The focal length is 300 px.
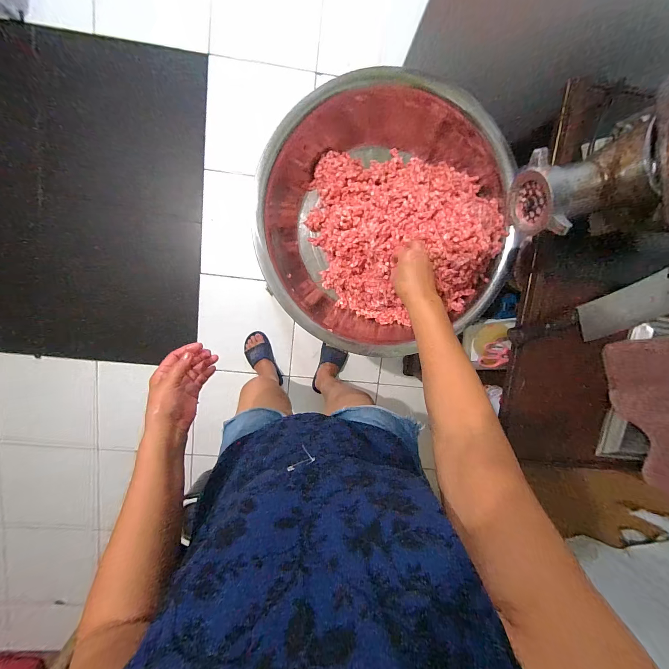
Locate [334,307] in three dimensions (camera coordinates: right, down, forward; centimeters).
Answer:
(0.1, -7.6, 84.0)

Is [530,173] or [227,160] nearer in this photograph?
[530,173]

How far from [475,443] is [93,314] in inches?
62.19

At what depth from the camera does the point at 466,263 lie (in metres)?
0.634

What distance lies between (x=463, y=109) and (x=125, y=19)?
1257mm

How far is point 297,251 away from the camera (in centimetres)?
79.2

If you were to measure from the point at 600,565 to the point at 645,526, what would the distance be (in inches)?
7.36

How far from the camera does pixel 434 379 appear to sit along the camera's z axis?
41.2 centimetres

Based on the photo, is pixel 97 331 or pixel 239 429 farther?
pixel 97 331

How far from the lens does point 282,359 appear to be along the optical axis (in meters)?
1.284

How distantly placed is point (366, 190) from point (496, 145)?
296mm

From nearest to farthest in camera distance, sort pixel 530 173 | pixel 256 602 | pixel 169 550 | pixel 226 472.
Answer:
pixel 256 602, pixel 169 550, pixel 530 173, pixel 226 472

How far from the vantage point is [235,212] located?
1205mm

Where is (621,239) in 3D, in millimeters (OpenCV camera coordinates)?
(517, -172, 543)

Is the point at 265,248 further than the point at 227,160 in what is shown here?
No

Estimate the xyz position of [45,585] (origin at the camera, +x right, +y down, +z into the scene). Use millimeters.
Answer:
(-1269, 1103, 1320)

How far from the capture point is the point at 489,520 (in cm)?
26.4

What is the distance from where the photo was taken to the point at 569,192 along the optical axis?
0.400 m

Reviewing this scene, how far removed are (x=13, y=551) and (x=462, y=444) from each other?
189.2 cm

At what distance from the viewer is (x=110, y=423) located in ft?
4.376

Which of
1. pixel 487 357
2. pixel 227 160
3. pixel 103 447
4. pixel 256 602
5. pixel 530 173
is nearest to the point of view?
pixel 256 602

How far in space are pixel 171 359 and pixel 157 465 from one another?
0.153 meters

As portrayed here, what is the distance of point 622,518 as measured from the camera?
0.803 meters
